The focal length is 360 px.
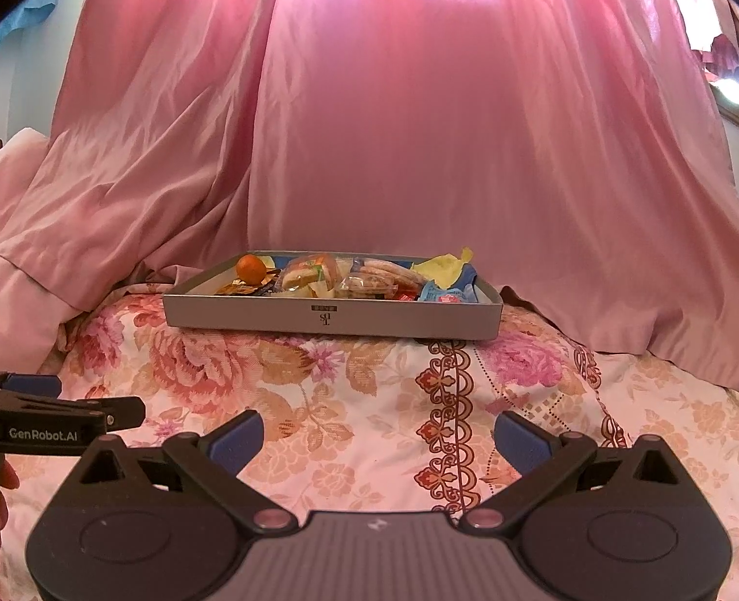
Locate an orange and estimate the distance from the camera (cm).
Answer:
(249,268), 38.2 cm

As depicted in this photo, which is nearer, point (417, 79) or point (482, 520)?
point (482, 520)

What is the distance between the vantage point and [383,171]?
549mm

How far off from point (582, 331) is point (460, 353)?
0.820 ft

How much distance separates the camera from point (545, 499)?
2.27 inches

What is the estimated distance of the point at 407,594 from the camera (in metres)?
0.037

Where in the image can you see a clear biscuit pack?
(376, 278)

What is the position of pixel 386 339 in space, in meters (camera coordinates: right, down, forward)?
(0.016, 0.036, 0.335)

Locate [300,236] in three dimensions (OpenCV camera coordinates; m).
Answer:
(-0.112, -0.104, 0.571)

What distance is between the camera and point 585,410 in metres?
0.273

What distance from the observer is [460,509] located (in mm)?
226

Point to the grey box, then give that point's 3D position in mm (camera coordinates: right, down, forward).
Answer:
(327, 315), at (-38, 13, 325)

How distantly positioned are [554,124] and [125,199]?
702 millimetres

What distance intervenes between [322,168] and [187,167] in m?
0.248

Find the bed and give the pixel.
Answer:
(356,408)

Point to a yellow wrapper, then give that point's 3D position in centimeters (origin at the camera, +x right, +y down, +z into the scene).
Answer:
(443, 266), at (11.1, -5.1, 53.3)

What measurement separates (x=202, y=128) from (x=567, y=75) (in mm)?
619

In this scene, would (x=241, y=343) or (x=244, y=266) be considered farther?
(x=244, y=266)

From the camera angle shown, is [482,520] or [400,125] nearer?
[482,520]

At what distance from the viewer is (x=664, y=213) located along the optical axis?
0.405 meters

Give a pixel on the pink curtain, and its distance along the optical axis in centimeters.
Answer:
(425, 134), 53.8 centimeters

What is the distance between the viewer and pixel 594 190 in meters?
0.465

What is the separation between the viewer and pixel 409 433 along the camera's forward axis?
0.299 m
